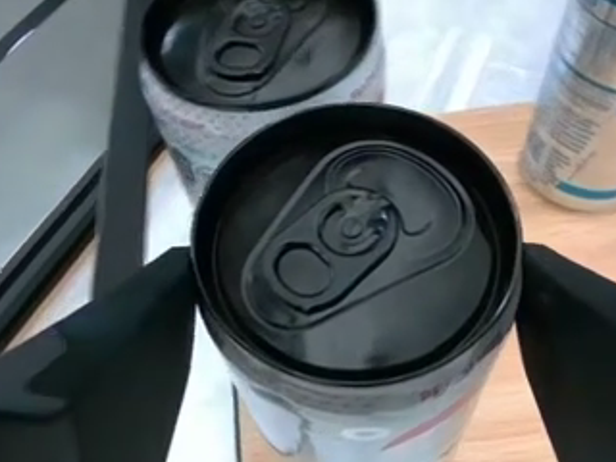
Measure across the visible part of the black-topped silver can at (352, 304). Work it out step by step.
Actual size ≈ 4.8 cm
Edges: (201, 304), (516, 304)
Size in the image = 516 - 201 = 315 px
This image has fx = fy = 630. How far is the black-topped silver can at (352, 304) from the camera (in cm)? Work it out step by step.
Distance from the camera = focal length * actual size / size in the image = 630 * 4.8 / 315 = 9.6 cm
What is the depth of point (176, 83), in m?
0.138
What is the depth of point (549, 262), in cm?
9.6
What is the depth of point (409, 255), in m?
0.099
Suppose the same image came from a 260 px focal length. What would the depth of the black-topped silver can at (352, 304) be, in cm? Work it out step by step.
Distance from the camera = focal length * actual size / size in the image = 260 * 4.8 / 315 = 4.0 cm
